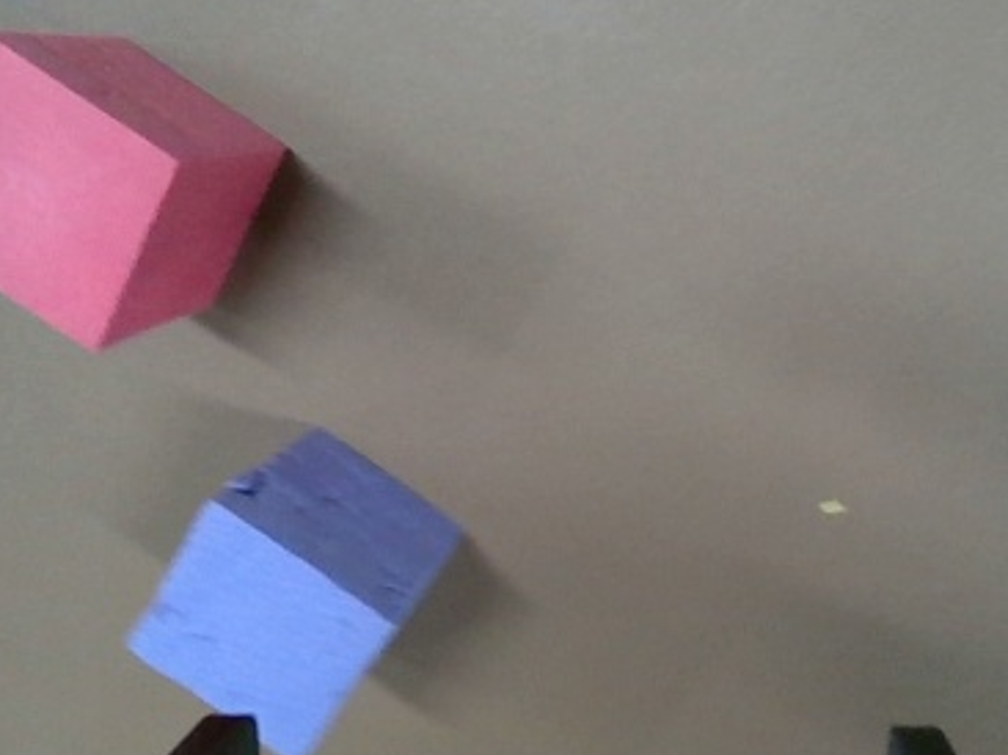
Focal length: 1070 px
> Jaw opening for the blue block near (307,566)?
roughly 61 millimetres
